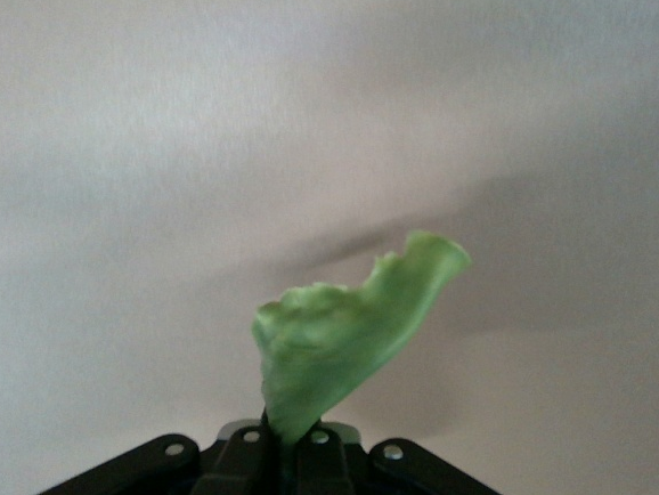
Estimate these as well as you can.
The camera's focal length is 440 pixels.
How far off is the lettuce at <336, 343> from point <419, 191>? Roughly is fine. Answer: 8 centimeters
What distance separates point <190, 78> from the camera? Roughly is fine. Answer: 17 centimeters
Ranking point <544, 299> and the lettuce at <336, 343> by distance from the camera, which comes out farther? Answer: point <544, 299>
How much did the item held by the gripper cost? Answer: The photo can't show its price.
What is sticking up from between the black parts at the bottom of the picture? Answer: A green leafy piece, like lettuce
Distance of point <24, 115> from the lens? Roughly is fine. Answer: 18 centimeters
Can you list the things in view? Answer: A green leaf piece, a black gripper and a plain greyish surface
